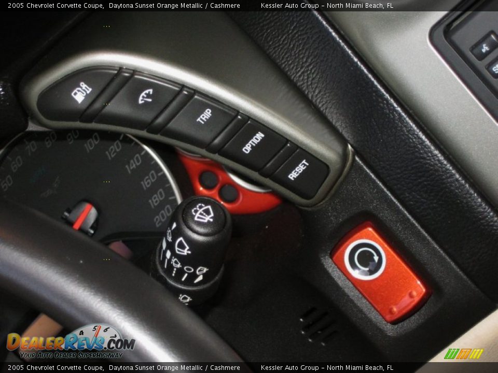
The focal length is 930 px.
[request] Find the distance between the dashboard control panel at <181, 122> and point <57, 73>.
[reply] around 64 millimetres
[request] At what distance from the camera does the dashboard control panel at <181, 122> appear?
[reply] around 456 millimetres
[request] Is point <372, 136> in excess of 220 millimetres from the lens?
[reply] yes
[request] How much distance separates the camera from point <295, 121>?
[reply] around 464 millimetres
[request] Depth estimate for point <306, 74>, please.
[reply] around 472 millimetres
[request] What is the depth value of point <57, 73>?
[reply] around 441 millimetres
